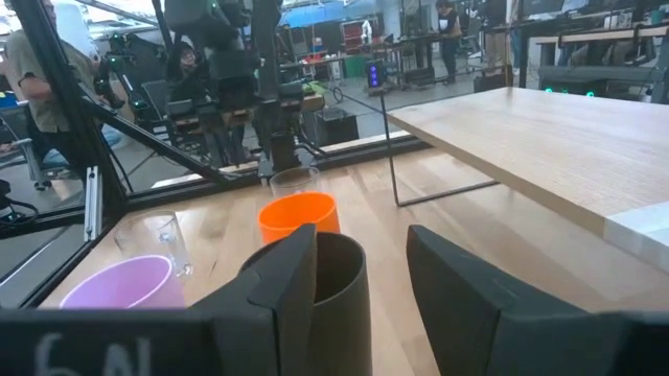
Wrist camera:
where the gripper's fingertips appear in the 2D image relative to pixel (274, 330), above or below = above
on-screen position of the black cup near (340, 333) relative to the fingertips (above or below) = below
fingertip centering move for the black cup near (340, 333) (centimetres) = left by 0.8, then down by 7.8
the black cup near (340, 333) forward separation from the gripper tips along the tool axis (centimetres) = 4.2
